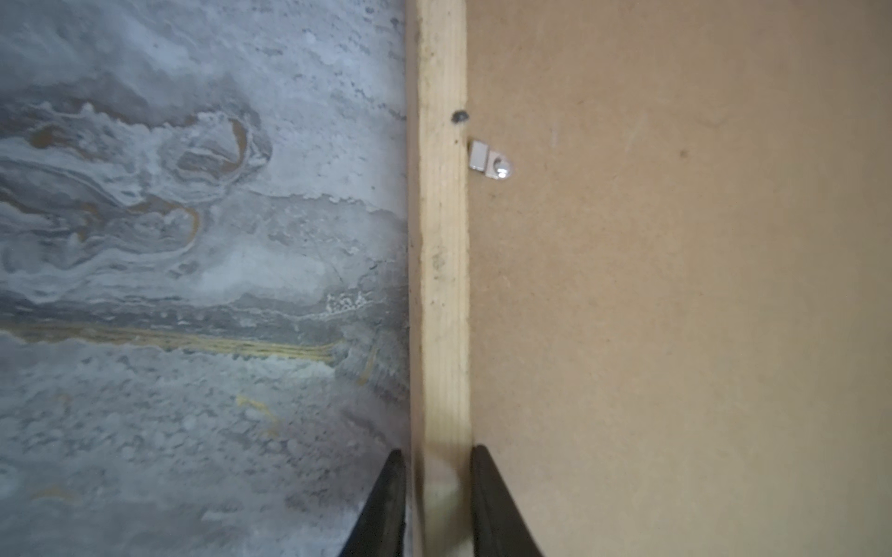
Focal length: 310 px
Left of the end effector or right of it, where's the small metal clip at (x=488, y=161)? right
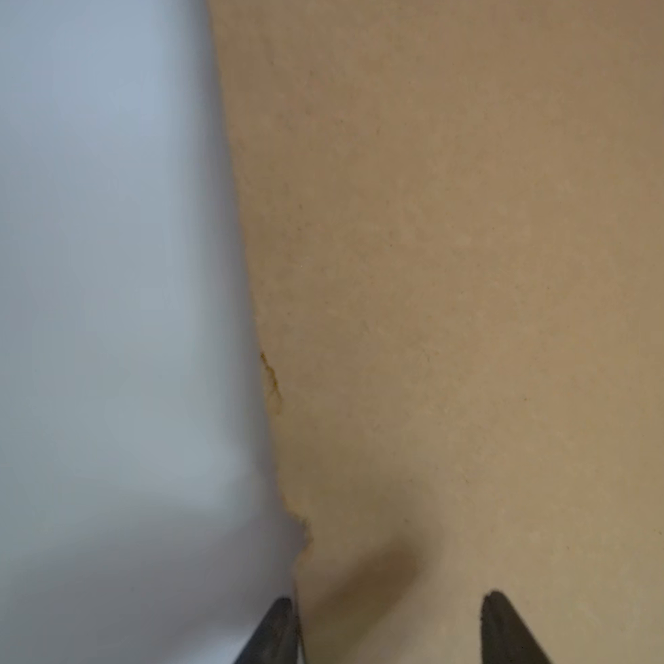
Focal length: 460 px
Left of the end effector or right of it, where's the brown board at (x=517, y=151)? right
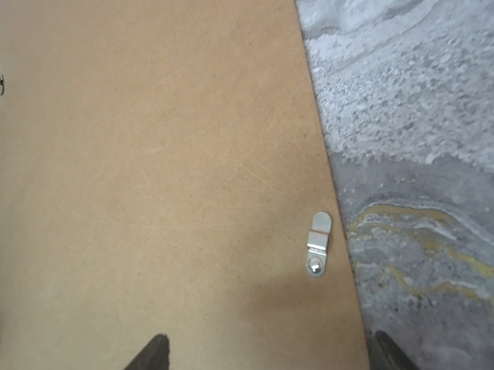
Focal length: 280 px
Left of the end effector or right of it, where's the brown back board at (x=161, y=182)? left
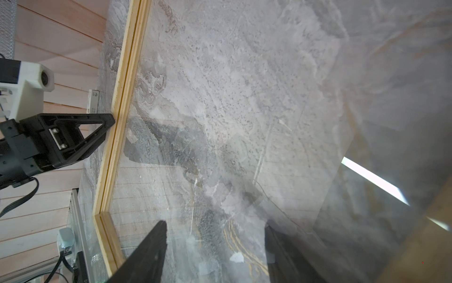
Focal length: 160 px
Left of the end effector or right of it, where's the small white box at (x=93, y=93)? left
